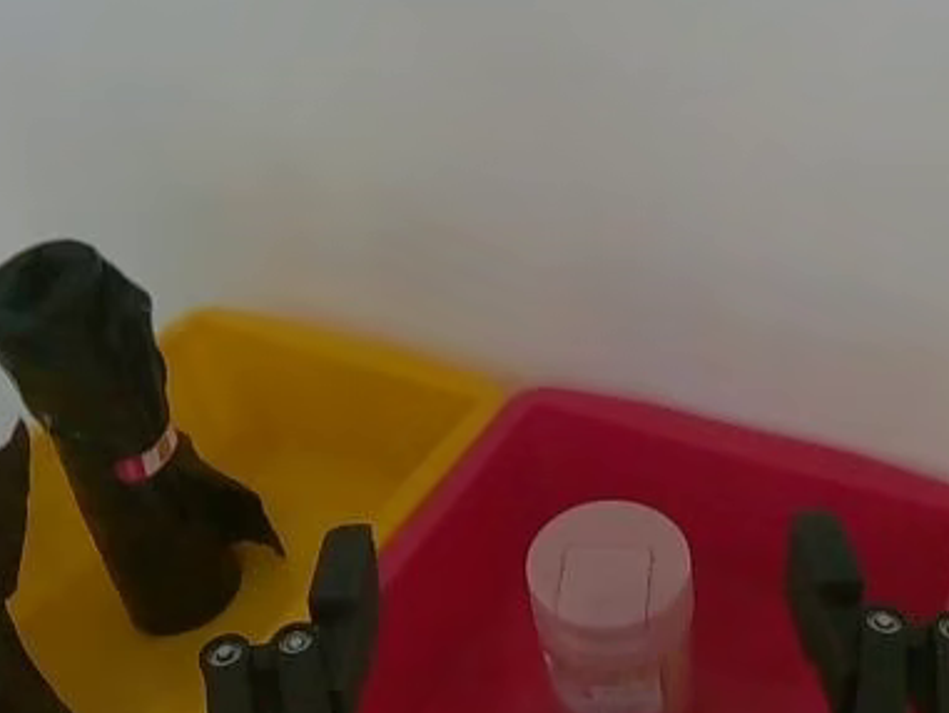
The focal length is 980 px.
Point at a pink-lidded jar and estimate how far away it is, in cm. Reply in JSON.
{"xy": [606, 562], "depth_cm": 29.5}
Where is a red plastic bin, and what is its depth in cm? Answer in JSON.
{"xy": [457, 691], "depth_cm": 35.3}
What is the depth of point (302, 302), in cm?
46.7
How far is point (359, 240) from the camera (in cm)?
42.6
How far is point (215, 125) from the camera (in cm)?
43.4
